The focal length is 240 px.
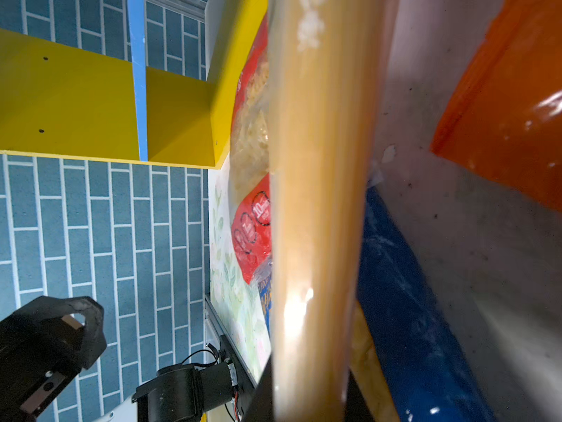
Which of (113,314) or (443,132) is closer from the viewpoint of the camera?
(443,132)

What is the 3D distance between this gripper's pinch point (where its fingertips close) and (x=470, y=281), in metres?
0.09

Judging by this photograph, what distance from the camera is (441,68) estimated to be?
12.1cm

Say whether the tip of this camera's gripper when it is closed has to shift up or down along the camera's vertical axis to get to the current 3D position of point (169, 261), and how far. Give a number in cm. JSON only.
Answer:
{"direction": "down", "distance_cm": 7.7}

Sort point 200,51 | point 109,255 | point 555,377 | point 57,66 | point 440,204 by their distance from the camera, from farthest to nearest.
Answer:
1. point 200,51
2. point 109,255
3. point 57,66
4. point 440,204
5. point 555,377

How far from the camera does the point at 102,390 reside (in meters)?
0.62

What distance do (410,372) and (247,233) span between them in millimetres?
129

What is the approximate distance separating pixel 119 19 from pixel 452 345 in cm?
83.3

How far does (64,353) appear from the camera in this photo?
18.8 cm

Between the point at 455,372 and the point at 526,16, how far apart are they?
0.12 m

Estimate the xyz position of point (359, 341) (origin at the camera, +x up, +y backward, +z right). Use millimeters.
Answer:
(-68, -127, 44)

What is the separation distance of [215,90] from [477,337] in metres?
0.54

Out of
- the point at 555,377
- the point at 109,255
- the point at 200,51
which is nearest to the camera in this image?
the point at 555,377

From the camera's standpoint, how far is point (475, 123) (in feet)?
0.26

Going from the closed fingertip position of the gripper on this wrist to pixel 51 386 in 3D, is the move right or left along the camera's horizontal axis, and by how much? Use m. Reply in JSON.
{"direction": "left", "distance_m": 0.177}

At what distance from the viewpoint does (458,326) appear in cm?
11.5

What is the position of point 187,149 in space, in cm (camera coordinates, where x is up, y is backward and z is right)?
(11.5, -50.9, -18.6)

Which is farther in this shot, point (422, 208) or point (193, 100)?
point (193, 100)

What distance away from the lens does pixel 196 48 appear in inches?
27.22

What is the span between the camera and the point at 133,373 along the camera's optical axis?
0.65m

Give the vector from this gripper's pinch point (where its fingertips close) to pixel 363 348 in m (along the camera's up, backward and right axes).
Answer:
(-0.016, -0.032, 0.038)

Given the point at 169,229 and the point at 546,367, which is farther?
the point at 169,229

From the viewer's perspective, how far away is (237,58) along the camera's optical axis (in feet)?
1.25

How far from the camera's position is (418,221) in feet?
0.44

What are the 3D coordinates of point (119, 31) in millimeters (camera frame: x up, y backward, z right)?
(393, -615, -373)

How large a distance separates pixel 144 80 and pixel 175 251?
1.552 ft

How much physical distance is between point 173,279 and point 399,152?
689mm
